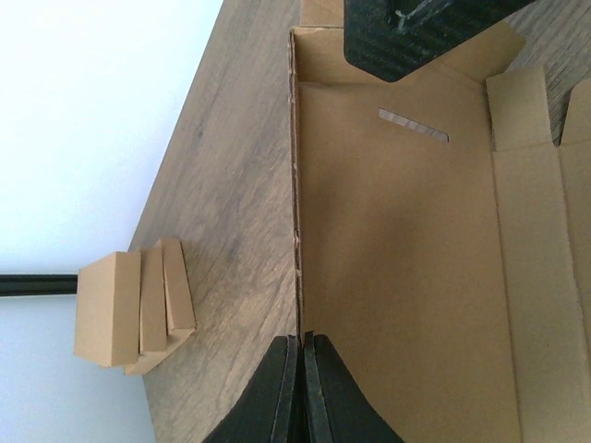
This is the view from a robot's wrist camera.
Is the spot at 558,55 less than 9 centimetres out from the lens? no
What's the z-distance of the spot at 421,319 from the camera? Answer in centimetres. about 14 centimetres
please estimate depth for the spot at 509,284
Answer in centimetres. about 18 centimetres
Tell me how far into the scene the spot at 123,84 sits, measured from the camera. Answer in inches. about 21 inches
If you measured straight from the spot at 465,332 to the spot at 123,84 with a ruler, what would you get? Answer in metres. about 0.56 metres
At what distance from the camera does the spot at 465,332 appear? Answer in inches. about 6 inches
